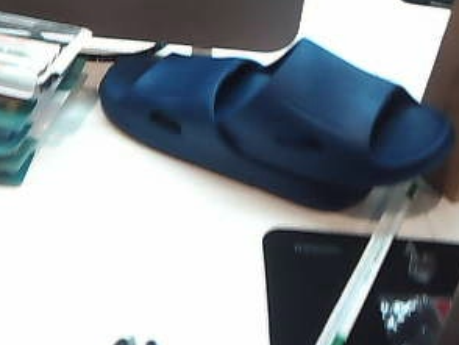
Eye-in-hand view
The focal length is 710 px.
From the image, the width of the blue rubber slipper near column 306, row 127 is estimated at 13.0 cm.
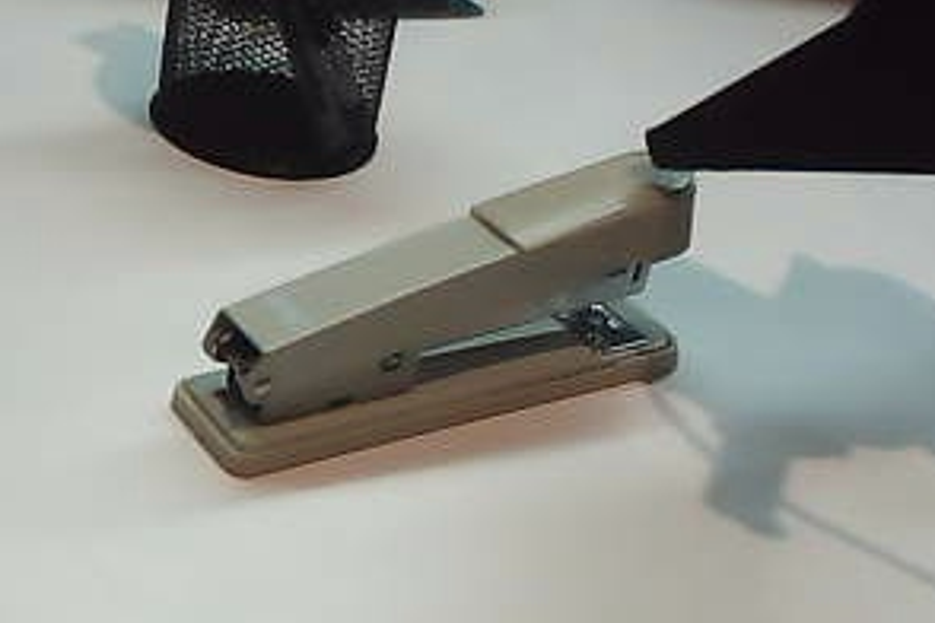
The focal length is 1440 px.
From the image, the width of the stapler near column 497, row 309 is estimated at 5.2 cm.
